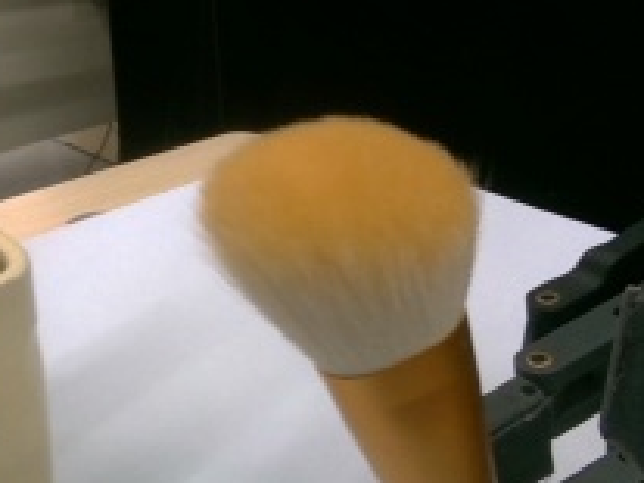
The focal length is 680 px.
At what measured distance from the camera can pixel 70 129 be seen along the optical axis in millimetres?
1752

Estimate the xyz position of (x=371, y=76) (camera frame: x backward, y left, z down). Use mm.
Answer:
(-1156, -78, -272)

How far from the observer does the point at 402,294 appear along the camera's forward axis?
0.082 metres

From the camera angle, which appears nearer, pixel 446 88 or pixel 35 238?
pixel 35 238

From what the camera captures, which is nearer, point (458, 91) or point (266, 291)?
point (266, 291)

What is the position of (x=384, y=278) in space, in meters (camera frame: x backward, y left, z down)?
(-0.079, -0.007, 0.004)

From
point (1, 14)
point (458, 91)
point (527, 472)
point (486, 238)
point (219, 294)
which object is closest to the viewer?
point (527, 472)

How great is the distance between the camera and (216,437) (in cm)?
28.5

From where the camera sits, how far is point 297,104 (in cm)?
129.2

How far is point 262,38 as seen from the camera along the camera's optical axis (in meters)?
1.309

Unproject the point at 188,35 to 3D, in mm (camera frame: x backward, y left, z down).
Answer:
(-1367, 274, -418)

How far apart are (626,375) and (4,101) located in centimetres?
170.6

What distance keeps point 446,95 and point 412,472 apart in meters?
1.008

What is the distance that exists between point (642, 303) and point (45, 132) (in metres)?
1.795

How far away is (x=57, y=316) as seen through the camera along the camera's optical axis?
345 millimetres

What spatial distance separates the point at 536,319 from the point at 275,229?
0.108 metres

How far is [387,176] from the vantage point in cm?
8.1

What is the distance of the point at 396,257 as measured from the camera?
0.258 feet

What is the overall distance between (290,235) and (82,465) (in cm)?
22.3

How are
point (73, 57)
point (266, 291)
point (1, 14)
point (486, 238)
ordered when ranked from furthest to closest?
point (73, 57)
point (1, 14)
point (486, 238)
point (266, 291)

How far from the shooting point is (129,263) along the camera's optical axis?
40.1 cm

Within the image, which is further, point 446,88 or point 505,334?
point 446,88
